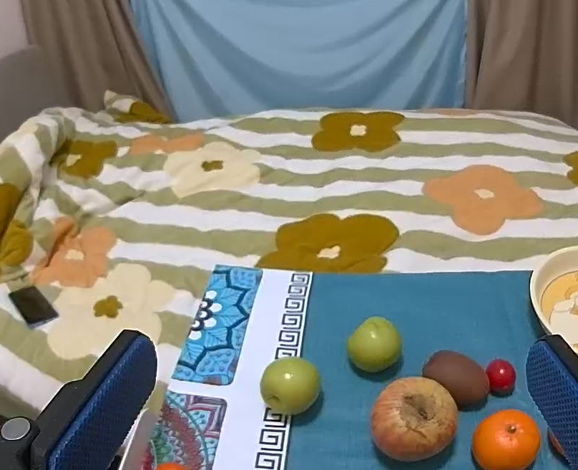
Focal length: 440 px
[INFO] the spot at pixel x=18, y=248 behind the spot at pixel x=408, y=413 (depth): 23 inches
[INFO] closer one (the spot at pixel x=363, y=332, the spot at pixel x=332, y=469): The spot at pixel x=332, y=469
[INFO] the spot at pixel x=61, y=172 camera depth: 44 inches
